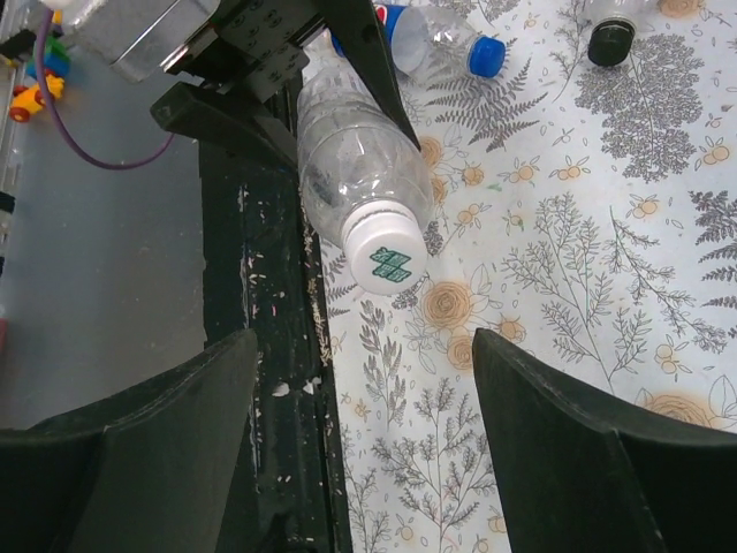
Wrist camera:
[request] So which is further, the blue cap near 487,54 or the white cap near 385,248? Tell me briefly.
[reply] I'd go with the blue cap.
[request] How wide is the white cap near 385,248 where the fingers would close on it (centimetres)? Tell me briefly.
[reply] I'd estimate 2.8 cm.
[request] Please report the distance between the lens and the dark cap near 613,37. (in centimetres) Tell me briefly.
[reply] Close to 34.0 cm.
